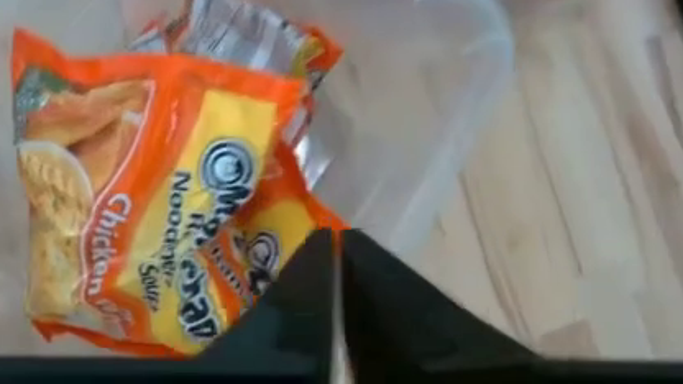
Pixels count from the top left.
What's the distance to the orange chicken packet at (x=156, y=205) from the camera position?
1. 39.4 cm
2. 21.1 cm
2.
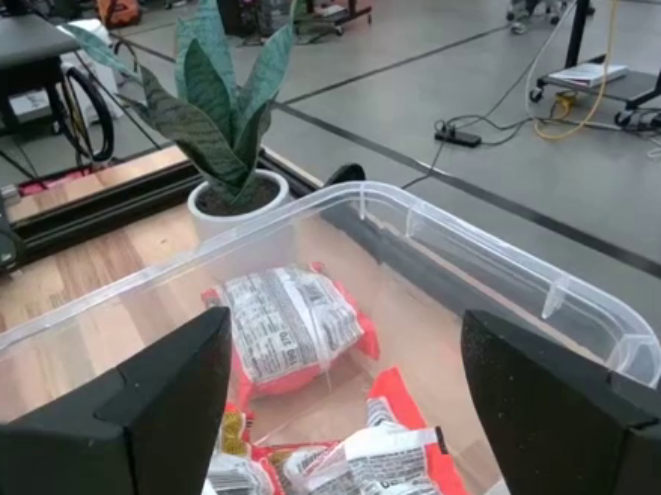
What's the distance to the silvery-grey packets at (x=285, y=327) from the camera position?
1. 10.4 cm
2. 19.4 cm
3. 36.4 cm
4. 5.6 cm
3.
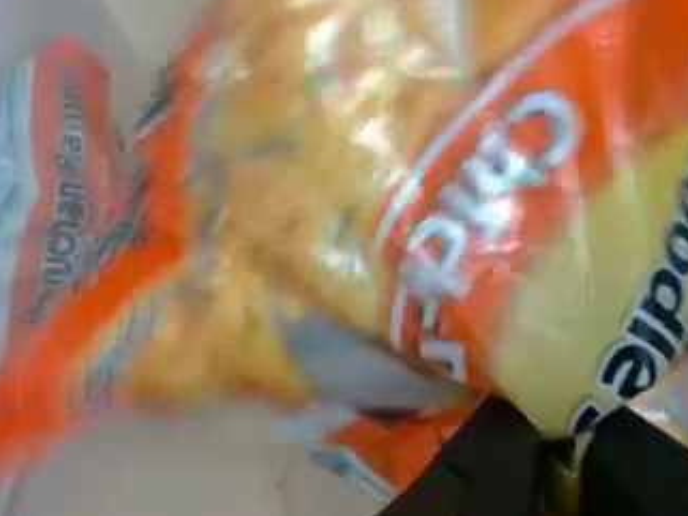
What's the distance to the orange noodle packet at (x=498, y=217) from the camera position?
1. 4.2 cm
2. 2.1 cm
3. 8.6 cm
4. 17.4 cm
3.
